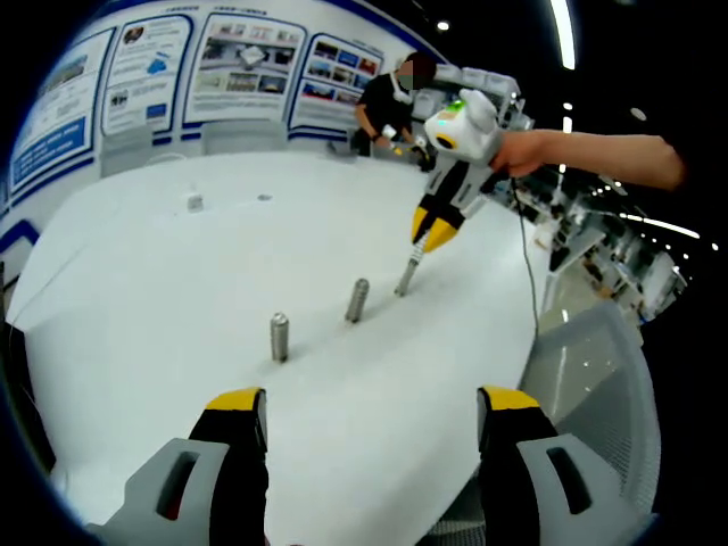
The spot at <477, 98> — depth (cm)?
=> Maybe 17.5 cm.
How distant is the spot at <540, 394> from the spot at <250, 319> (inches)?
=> Just about 15.5 in.
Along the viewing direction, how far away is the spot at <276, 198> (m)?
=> 0.516 m from the camera.
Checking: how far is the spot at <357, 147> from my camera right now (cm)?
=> The camera is 146.3 cm from the spot at <357, 147>.
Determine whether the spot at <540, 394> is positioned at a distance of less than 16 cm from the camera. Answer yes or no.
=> no
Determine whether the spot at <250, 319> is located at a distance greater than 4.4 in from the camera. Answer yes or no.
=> yes
